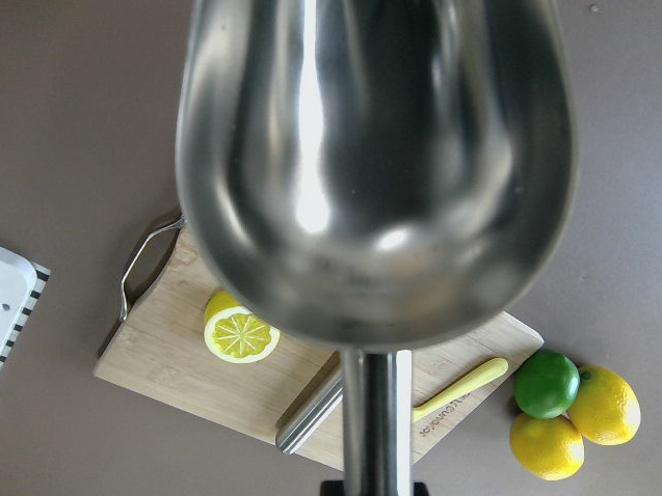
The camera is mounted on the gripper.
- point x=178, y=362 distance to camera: 0.412 m
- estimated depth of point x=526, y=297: 0.438 m
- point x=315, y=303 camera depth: 0.107 m
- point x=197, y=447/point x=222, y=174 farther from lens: Point x=197, y=447
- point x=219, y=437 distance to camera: 0.482 m
